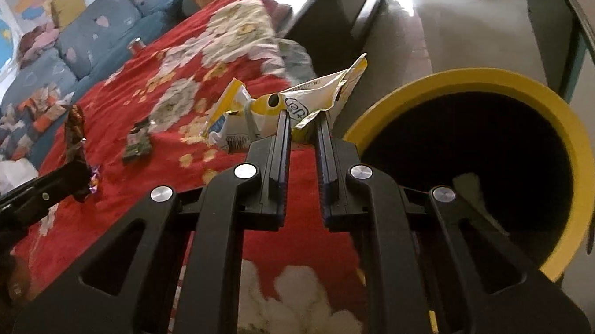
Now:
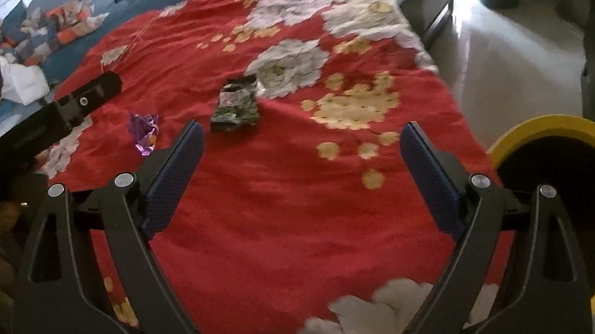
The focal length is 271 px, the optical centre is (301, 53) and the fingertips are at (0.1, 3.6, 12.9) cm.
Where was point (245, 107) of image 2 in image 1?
[142, 142]
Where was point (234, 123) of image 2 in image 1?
[137, 155]
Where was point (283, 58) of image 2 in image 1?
[172, 97]
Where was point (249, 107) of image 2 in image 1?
[145, 141]
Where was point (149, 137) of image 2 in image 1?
[93, 180]
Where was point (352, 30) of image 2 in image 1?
[218, 58]
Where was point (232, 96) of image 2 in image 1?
[136, 136]
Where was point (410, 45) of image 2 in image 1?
[259, 56]
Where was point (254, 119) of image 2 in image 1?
[148, 149]
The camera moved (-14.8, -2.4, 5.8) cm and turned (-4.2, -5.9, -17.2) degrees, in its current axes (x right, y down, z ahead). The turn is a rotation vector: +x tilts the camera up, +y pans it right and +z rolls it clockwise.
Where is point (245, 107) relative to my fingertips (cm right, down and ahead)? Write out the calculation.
Match in image 1: (142, 142)
Lens distortion: too large to triangulate
Depth by eye ≈ 27.8 cm
Right of the camera ≈ -6.0 cm
Down from the camera ≈ 5.7 cm
Offset = (right, down, depth) − fingertips = (-6.0, 5.7, 27.8) − (0.1, 3.6, 12.9) = (-6.1, 2.1, 14.9) cm
Between the fingers? no
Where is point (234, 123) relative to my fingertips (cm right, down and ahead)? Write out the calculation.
Match in image 1: (137, 155)
Lens distortion: too large to triangulate
Depth by eye ≈ 26.2 cm
Right of the camera ≈ -6.8 cm
Down from the camera ≈ 7.2 cm
Offset = (right, down, depth) − fingertips = (-6.8, 7.2, 26.2) − (0.1, 3.6, 12.9) = (-6.9, 3.6, 13.3) cm
Between the fingers? no
